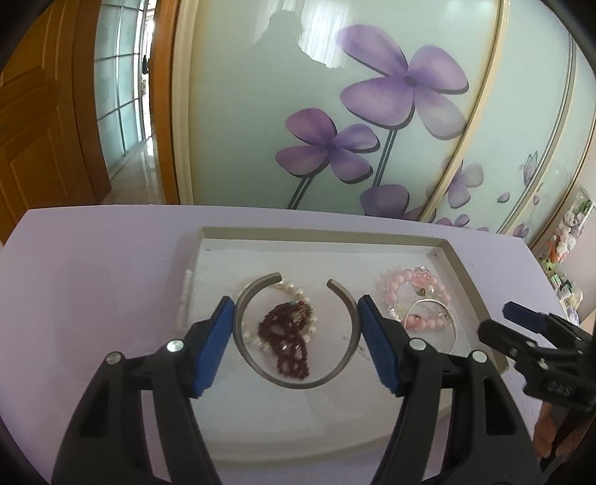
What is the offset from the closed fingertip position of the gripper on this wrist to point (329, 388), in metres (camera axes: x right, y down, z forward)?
(0.024, 0.072, 0.013)

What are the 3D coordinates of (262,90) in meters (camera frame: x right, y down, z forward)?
(-0.080, -0.346, 0.431)

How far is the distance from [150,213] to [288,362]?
0.225 metres

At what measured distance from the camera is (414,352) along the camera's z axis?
65mm

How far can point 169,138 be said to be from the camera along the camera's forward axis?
0.452 metres

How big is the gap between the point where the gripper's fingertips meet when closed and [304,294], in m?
0.067

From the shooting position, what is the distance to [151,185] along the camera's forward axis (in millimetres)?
1509

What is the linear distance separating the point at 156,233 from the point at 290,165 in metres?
0.446

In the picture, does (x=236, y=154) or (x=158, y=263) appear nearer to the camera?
(x=158, y=263)

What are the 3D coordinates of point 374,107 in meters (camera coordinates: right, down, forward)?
(0.195, -0.344, 0.481)

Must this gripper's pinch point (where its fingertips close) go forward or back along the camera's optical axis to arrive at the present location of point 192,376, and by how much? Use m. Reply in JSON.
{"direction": "back", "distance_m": 0.072}

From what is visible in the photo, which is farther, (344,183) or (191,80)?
(344,183)

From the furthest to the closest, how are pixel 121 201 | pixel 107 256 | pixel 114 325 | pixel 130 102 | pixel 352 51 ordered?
1. pixel 130 102
2. pixel 121 201
3. pixel 352 51
4. pixel 107 256
5. pixel 114 325

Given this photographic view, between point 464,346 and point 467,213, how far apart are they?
3.162 ft

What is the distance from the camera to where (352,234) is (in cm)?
23.6

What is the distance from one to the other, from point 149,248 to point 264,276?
0.125 m

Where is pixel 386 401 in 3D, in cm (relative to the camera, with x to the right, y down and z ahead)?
(7.1, 12.5, 13.9)

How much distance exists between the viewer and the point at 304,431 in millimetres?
118

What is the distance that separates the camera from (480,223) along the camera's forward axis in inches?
36.72

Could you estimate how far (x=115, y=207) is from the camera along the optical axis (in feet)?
0.745

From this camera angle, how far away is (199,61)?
349 mm

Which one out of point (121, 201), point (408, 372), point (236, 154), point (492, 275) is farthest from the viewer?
point (121, 201)

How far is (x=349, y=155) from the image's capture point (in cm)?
58.2

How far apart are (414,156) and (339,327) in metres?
0.624

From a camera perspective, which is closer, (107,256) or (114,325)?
(114,325)

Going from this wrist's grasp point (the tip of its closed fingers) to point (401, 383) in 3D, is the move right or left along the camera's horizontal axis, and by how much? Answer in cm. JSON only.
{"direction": "right", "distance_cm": 3.3}

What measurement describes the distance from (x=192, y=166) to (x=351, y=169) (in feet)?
1.448
